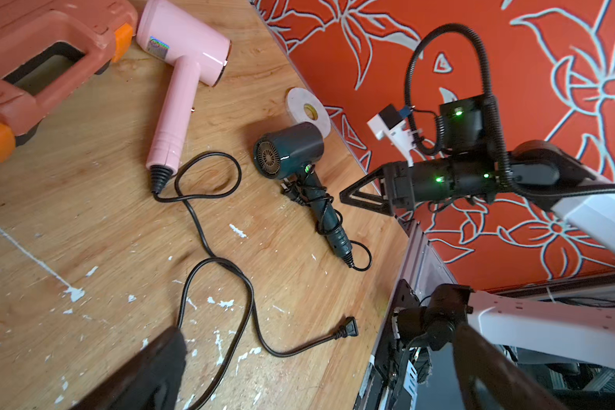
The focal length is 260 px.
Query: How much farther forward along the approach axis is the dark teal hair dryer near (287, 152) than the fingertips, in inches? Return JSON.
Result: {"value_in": 15}
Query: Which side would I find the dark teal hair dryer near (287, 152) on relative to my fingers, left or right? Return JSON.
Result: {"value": "left"}
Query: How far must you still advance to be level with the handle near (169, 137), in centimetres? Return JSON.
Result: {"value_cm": 30}
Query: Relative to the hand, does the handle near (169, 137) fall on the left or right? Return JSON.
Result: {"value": "left"}
